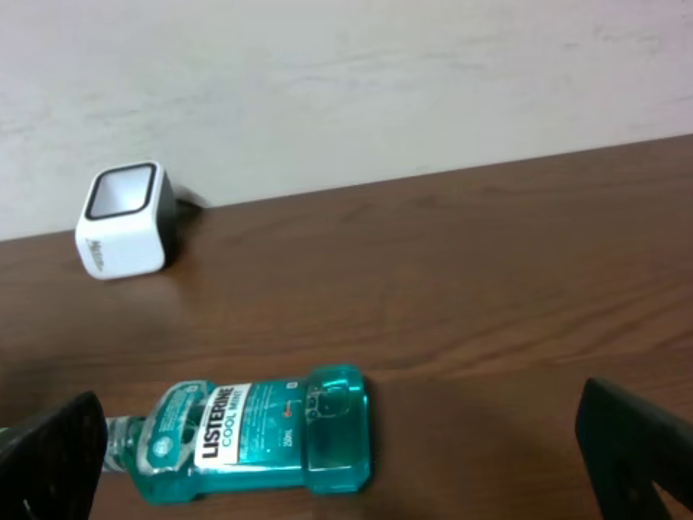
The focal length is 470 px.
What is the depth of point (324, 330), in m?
0.374
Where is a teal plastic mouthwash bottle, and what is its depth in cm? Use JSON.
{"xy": [251, 431], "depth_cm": 25.4}
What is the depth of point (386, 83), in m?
0.534
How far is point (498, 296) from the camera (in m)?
0.373
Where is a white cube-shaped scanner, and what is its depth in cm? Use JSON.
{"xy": [121, 221], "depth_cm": 47.1}
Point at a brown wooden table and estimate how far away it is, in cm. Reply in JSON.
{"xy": [524, 289], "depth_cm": 37.5}
